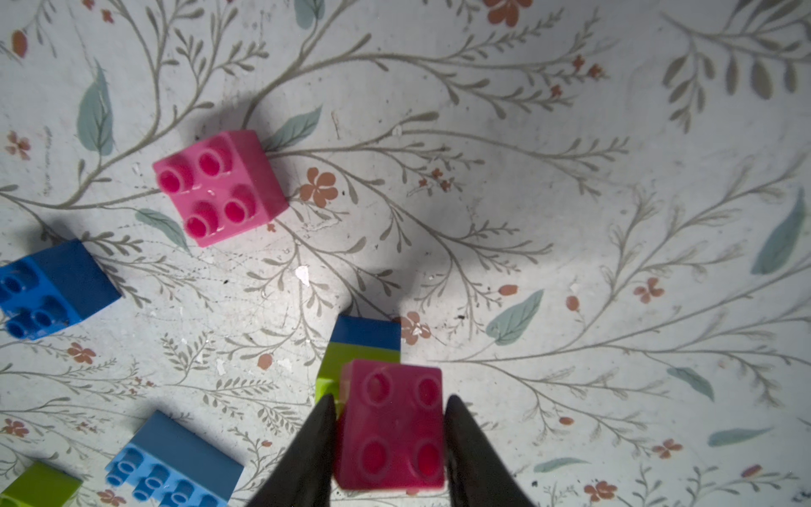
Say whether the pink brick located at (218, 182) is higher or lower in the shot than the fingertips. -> higher
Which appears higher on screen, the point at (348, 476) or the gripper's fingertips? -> the gripper's fingertips
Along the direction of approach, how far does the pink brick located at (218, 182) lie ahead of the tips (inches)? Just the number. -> 1.4
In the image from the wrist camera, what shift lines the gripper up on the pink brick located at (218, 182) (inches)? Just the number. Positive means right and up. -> -2.5, 2.5
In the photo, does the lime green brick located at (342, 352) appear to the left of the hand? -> yes
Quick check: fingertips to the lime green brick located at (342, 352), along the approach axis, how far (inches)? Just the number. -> 1.0
